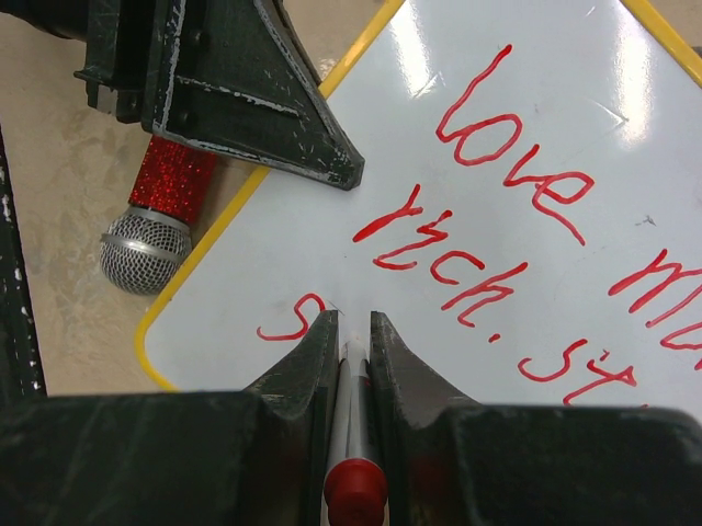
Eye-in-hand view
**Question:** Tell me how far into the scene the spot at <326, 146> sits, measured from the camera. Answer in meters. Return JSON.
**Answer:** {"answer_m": 0.166}

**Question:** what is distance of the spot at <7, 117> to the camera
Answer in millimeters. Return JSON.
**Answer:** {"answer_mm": 288}

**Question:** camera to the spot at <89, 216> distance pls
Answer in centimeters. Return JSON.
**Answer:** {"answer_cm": 28.4}

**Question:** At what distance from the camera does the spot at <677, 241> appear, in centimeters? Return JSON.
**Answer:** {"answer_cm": 16.4}

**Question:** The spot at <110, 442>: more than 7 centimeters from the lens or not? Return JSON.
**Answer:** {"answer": false}

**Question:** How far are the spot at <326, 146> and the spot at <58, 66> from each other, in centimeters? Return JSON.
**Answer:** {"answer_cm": 25.2}

